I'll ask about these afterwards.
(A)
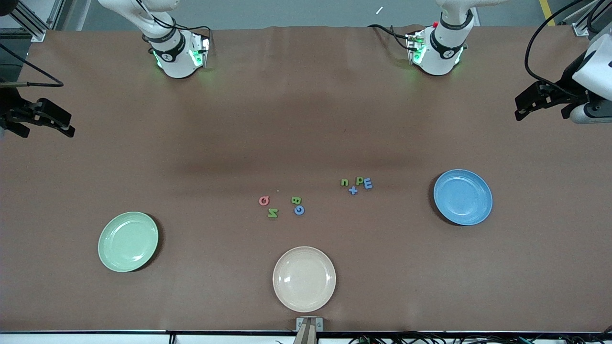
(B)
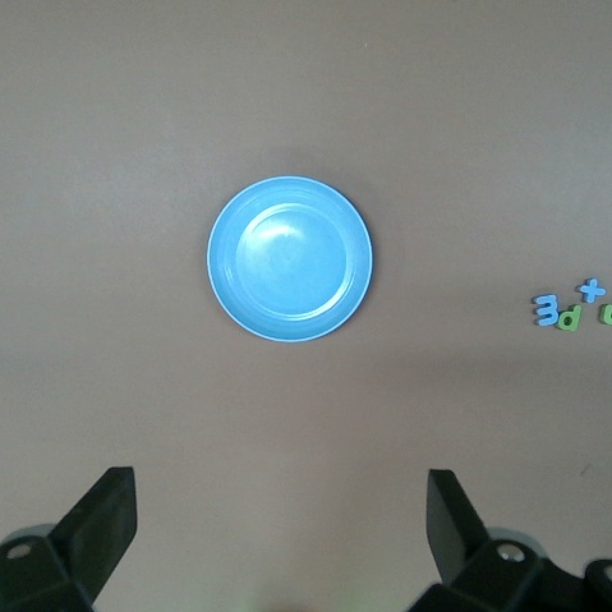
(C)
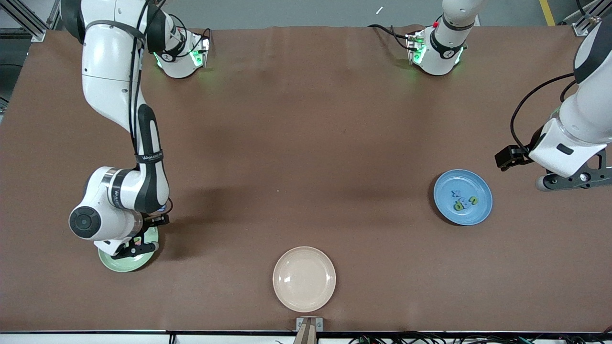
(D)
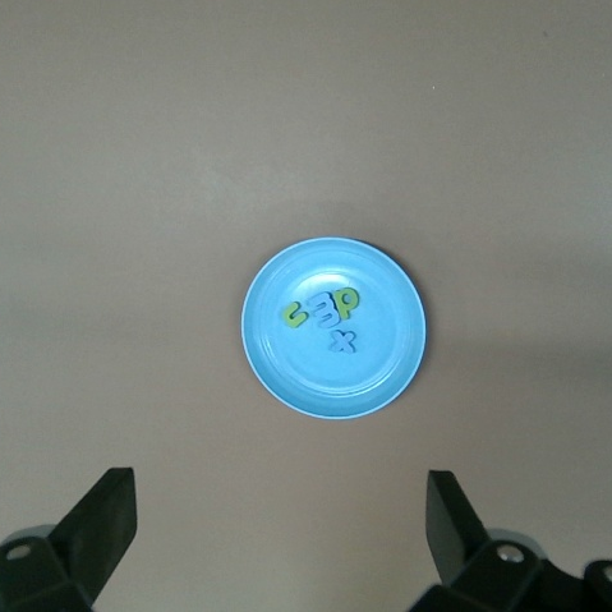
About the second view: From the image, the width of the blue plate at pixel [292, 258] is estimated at 20.3 centimetres.
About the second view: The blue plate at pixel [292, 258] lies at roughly 61.3 centimetres from the camera.
